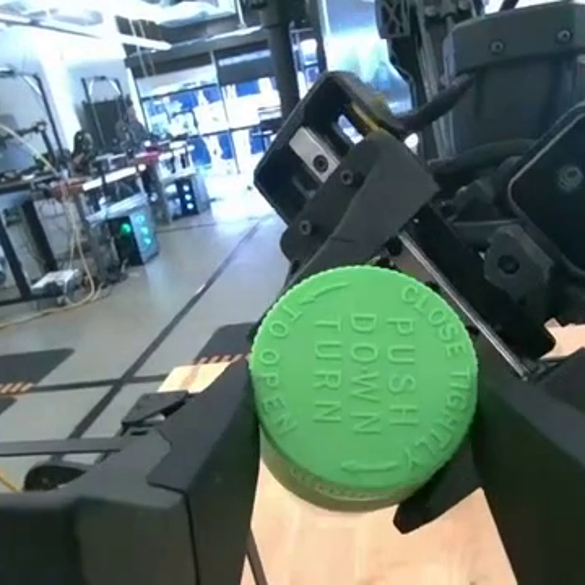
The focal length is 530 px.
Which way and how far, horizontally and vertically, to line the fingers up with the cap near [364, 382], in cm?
0.1 cm to the left / 0.5 cm up.
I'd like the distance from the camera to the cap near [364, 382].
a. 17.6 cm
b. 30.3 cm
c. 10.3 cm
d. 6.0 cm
c. 10.3 cm
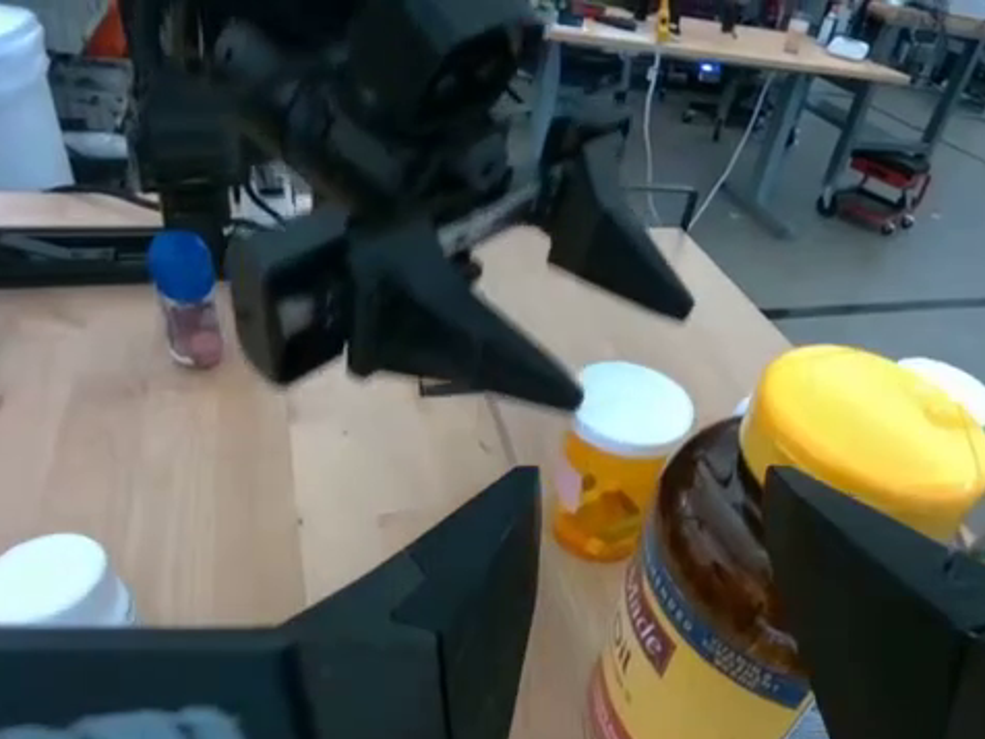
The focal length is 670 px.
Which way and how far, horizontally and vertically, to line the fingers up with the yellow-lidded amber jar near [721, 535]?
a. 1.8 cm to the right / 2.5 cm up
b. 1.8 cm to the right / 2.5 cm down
b. 1.8 cm to the right / 2.5 cm down
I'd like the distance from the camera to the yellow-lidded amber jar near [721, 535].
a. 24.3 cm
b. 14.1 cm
b. 14.1 cm
